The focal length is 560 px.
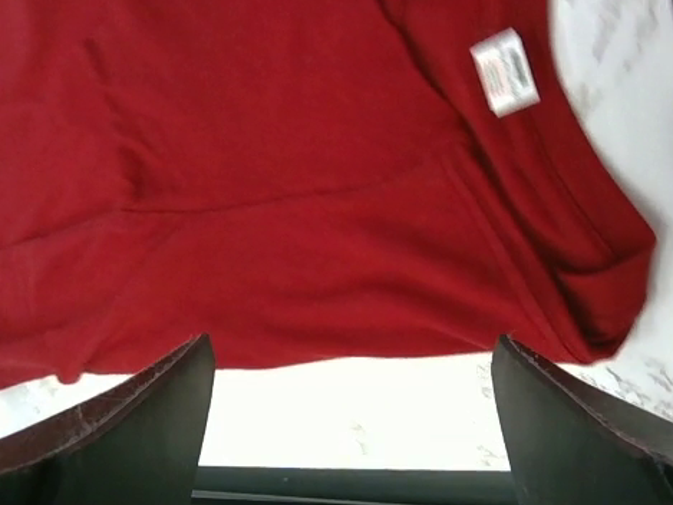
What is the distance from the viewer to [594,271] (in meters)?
0.222

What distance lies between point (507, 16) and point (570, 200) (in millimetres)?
76

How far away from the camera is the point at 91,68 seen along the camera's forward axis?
35.6 centimetres

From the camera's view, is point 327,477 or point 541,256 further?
point 327,477

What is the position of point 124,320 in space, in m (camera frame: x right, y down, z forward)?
(-0.148, 0.048, 0.397)

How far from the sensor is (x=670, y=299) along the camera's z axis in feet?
0.702

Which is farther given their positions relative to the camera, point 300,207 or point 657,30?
point 300,207

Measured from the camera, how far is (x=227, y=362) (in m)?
0.360

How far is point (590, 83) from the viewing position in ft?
0.689

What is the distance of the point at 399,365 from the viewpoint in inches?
11.57

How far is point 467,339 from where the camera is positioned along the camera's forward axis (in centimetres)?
26.2

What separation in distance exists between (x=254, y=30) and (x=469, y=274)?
6.25 inches

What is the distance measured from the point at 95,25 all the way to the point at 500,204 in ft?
0.864

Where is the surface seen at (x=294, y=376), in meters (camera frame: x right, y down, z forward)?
(-0.025, 0.075, 0.339)

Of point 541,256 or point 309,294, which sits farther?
point 309,294

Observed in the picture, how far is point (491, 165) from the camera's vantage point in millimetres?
237

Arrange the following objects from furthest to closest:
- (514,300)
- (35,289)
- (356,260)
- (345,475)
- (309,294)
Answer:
(35,289), (345,475), (309,294), (356,260), (514,300)

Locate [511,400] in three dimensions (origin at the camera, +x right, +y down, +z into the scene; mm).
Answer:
(41, 34, 127)

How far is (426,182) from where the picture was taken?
0.837 ft

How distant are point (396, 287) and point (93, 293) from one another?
0.813ft

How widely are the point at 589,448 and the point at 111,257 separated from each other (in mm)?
364

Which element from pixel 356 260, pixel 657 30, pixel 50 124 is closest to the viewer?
pixel 657 30

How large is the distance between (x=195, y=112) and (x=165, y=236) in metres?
0.082
